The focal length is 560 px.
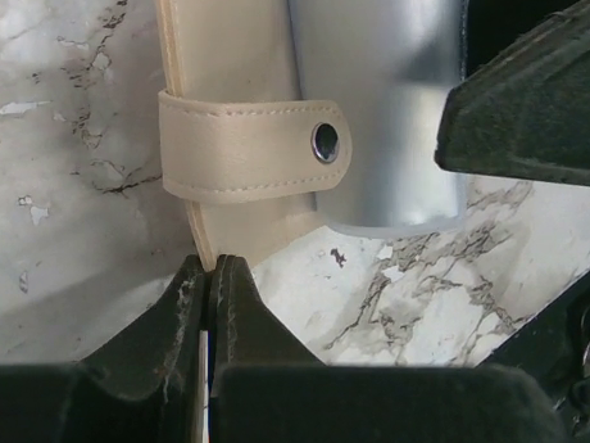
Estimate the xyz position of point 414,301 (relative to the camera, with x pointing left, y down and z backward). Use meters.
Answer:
(-0.051, 0.034, -0.247)

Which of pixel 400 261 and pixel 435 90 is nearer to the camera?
pixel 435 90

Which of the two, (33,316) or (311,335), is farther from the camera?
(311,335)

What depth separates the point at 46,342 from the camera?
5.79 inches

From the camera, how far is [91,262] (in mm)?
152

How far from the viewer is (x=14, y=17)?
0.421 feet

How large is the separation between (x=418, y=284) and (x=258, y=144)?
150mm

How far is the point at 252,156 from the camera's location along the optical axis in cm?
11.7

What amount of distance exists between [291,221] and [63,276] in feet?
0.210

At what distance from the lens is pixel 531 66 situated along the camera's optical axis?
95 mm

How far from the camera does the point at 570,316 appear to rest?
338 mm

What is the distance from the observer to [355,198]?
5.50 inches

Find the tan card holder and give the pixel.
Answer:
(227,26)

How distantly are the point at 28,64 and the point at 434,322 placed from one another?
0.199m

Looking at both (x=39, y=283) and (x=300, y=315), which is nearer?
(x=39, y=283)

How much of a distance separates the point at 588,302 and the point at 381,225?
25.3cm

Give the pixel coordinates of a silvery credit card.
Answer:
(375, 52)

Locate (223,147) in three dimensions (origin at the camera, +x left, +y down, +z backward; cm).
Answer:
(1.5, -1.5, -11.3)

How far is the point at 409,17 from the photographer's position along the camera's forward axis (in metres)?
0.125
